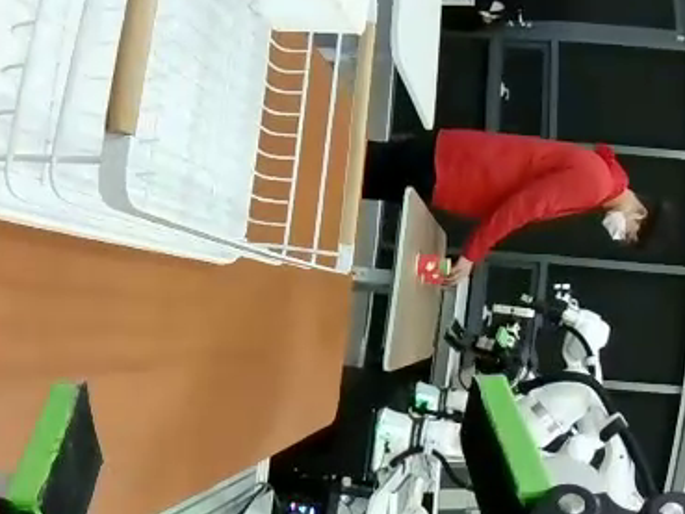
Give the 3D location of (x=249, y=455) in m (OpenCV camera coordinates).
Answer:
(-0.115, 0.256, 0.833)

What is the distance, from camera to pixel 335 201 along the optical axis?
1106 millimetres

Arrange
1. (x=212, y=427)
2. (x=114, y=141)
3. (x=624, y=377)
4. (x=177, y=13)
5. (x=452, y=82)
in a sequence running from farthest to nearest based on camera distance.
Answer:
(x=452, y=82) → (x=624, y=377) → (x=212, y=427) → (x=177, y=13) → (x=114, y=141)

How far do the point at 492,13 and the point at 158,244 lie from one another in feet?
17.658

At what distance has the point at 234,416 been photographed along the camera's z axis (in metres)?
0.776

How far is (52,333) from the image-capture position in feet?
1.451

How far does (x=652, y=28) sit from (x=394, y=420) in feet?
13.250

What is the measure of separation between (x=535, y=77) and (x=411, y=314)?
136.11 inches

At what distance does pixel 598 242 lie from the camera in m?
4.504

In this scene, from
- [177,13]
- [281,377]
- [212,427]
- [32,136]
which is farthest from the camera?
[281,377]

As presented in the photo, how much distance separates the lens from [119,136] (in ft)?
0.912

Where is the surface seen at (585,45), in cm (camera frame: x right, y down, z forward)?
(193.9, -161.7, 488.4)

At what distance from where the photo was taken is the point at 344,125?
1.134 meters

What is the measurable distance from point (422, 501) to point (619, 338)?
8.406 feet

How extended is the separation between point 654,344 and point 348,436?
302.7cm

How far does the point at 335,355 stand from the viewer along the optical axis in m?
1.201

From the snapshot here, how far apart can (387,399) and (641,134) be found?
338.1cm

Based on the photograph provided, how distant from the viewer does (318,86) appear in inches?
38.18

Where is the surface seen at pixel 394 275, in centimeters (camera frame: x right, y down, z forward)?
(16.8, 6.1, 216.8)

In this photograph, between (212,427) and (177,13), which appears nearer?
(177,13)

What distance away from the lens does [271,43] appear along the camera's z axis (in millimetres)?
771

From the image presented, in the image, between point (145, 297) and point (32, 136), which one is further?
point (145, 297)

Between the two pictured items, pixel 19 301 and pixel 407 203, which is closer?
pixel 19 301
